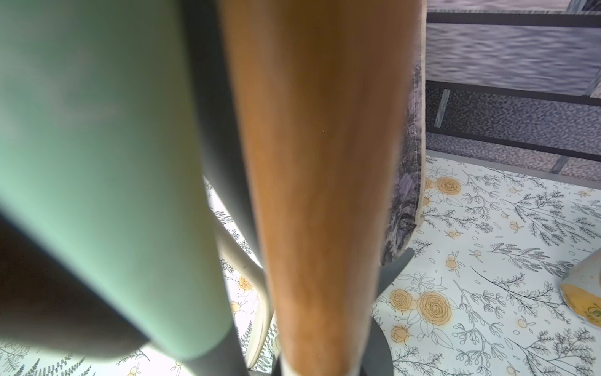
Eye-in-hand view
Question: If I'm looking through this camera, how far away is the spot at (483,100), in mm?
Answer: Approximately 423 millimetres

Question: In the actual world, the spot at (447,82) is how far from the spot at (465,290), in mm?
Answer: Approximately 317 millimetres

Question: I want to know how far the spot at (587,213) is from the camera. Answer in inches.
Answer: Approximately 14 inches

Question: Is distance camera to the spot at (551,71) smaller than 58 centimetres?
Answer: Yes

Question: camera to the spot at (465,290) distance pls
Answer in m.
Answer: Approximately 0.32 metres

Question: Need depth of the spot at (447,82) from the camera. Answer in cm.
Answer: Approximately 43 centimetres

